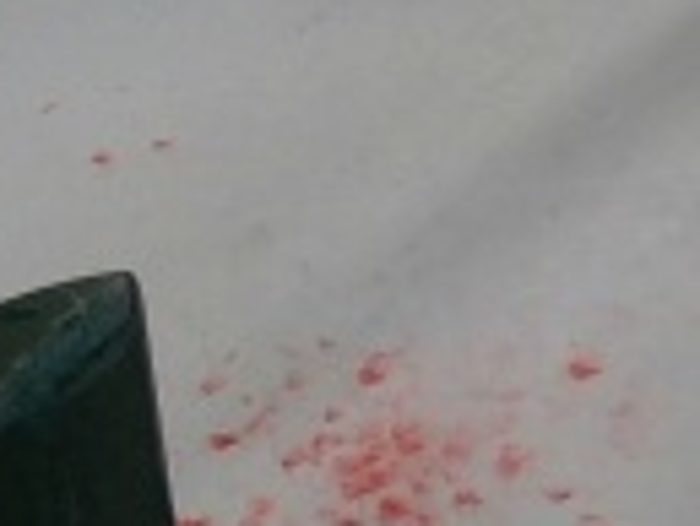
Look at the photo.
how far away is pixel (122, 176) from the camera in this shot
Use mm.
228 millimeters
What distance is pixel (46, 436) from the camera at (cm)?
8.7 centimeters
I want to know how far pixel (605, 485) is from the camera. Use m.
0.152 meters
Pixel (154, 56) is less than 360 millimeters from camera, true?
Yes
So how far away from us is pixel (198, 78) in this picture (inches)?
9.5 inches
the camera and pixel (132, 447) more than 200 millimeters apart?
No
